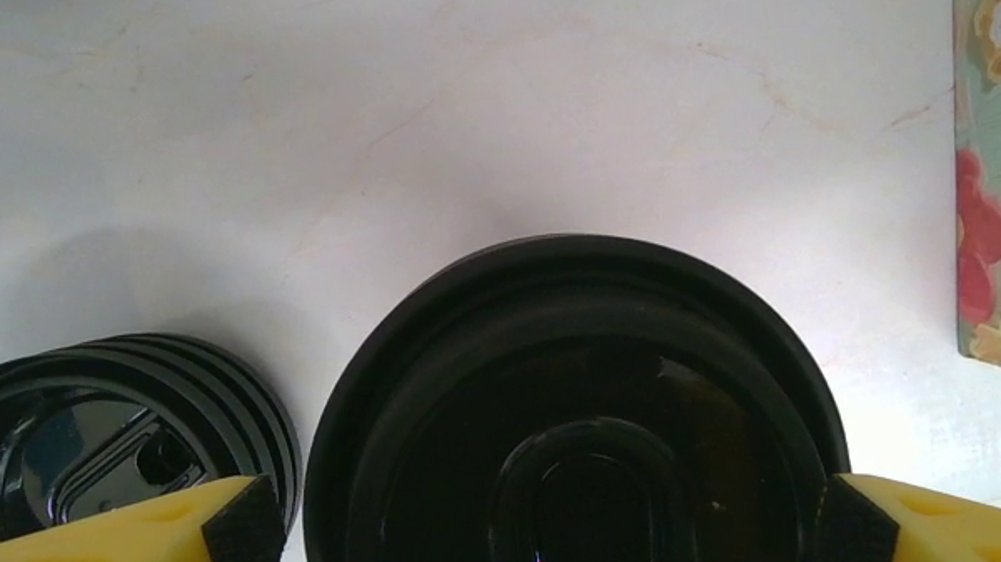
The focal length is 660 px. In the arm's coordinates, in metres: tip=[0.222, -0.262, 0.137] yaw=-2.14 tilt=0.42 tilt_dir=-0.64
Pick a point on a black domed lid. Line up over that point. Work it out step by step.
Black domed lid: at (584, 469)
Going straight down, the gripper lands at: (544, 490)
Gap right in the picture ≈ 0.006 m
Gap up in the picture ≈ 0.003 m
Picture right, in the arm's axes = (cos(yaw), sin(yaw)) = (cos(-2.14), sin(-2.14)) = (-0.539, -0.842)
Picture up, in the arm's axes = (-sin(yaw), cos(yaw)) = (0.842, -0.539)
Move = gap right × picture right + gap up × picture up = 0.006 × (-0.539, -0.842) + 0.003 × (0.842, -0.539) = (-0.001, -0.007) m
Goal = tip + move = (0.222, -0.262) + (-0.001, -0.007) = (0.221, -0.269) m
Length of the move = √((-0.001)² + (-0.007)²) = 0.007 m
Lined up to begin with (within 0.02 m)? 0.007 < 0.02, so yes
